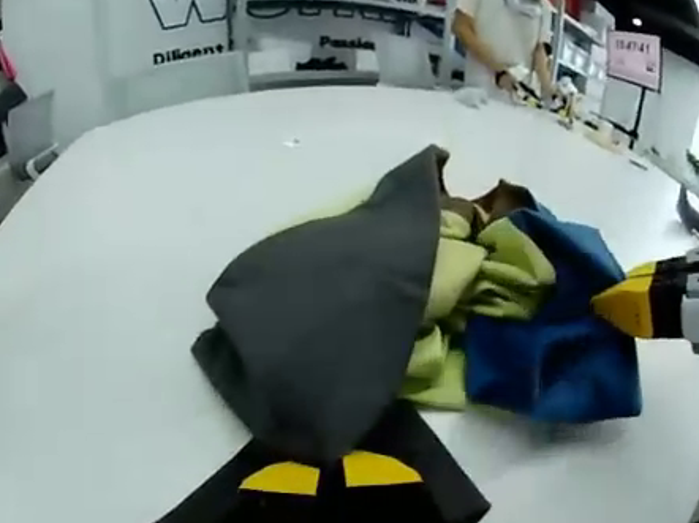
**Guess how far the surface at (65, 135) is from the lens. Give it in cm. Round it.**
158

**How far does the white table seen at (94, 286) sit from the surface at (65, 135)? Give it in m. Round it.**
2.42

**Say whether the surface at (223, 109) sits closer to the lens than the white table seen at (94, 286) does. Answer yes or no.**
No

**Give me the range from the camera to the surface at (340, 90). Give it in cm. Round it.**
92

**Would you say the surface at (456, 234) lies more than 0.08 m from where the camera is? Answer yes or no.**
Yes

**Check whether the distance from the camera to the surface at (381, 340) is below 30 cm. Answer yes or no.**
Yes

